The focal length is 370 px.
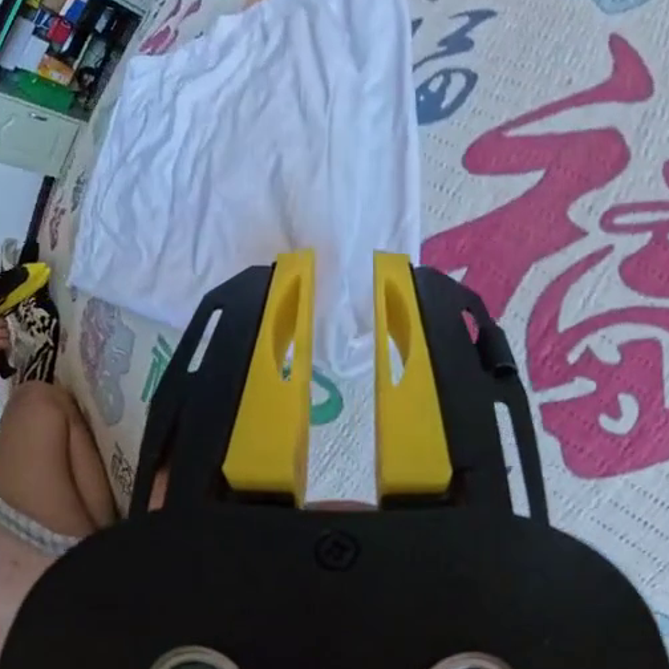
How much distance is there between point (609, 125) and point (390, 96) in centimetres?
13.0

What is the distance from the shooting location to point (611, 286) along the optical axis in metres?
0.140

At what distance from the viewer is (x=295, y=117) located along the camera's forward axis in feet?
0.786

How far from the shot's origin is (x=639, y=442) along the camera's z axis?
134 millimetres

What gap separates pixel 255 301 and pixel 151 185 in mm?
342

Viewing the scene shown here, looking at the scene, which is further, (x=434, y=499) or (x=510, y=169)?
(x=510, y=169)

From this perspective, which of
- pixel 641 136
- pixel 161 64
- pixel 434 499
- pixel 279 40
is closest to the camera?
pixel 434 499

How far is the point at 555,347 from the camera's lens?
0.155 m

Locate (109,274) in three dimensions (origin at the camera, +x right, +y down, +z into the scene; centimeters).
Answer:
(-27.0, -6.2, 39.8)

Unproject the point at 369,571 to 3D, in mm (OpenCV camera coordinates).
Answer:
(5, 34, 49)

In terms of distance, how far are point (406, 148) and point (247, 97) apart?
171 mm

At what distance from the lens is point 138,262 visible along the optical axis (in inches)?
14.14

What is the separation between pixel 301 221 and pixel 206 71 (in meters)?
0.239

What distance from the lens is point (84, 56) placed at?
144.1cm

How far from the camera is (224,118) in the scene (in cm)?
28.8

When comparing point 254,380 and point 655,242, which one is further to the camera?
point 655,242

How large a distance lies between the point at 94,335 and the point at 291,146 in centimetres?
36.8

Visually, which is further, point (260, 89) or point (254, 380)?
point (260, 89)

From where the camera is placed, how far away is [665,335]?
0.416 feet

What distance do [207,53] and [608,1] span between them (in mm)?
376

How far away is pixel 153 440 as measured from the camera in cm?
7.0

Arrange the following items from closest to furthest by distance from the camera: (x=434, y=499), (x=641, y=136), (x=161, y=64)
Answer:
(x=434, y=499) < (x=641, y=136) < (x=161, y=64)

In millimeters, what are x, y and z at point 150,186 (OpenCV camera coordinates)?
(-200, -151, 351)
